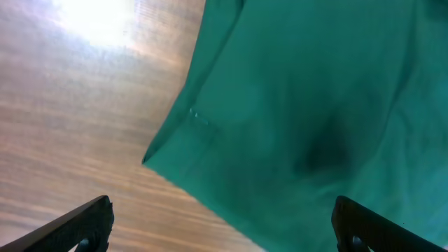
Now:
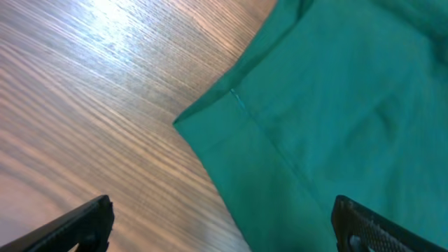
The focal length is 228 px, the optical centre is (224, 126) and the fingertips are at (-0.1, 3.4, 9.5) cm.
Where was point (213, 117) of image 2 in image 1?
[181, 141]
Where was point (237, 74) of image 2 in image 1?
[192, 90]
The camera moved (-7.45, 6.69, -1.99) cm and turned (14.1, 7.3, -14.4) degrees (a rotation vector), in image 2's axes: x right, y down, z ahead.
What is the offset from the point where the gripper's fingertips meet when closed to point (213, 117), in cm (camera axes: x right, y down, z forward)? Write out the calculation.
Match in image 1: (181, 141)
Lens distortion: small
Corrected for the turn = (181, 141) rotated by (-14.1, -7.3, 14.4) degrees = (138, 184)
Parallax in x = 138 - 213 = -75 px
Pixels from centre = 138 - 224 = -86 px
Depth = (focal length × move right - pixels from centre × move ahead) / parallax = (228 × (-7.45) - (-86) × (-1.99)) / (-75) = (-1698.6 - 171.14) / (-75) = -1869.74 / (-75) = 24.9 cm
Right of the camera = (x - centre x) × depth / focal length = (213 - 224) × 24.9 / 228 = -1.2 cm
Down from the camera = (y - centre y) × depth / focal length = (117 - 126) × 24.9 / 228 = -1.0 cm
From the fingertips = (right, down, depth) - fingertips = (-1.2, -1.0, 24.9) - (-0.1, 3.4, 9.5) = (-1.1, -4.4, 15.4) cm
Between the fingers? no
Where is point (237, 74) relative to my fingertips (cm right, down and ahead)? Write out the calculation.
Match in image 1: (192, 90)
Lens distortion: small
Corrected for the turn = (192, 90) rotated by (-14.1, -7.3, 14.4) degrees = (166, 135)
Parallax in x = 166 - 237 = -71 px
Pixels from centre = 166 - 224 = -58 px
Depth = (focal length × move right - pixels from centre × move ahead) / parallax = (228 × (-7.45) - (-58) × (-1.99)) / (-71) = (-1698.6 - 115.42) / (-71) = -1814.02 / (-71) = 25.5 cm
Right of the camera = (x - centre x) × depth / focal length = (237 - 224) × 25.5 / 228 = 1.5 cm
Down from the camera = (y - centre y) × depth / focal length = (74 - 126) × 25.5 / 228 = -5.8 cm
From the fingertips = (right, down, depth) - fingertips = (1.5, -5.8, 25.5) - (-0.1, 3.4, 9.5) = (1.6, -9.2, 16.0) cm
Between the fingers? no
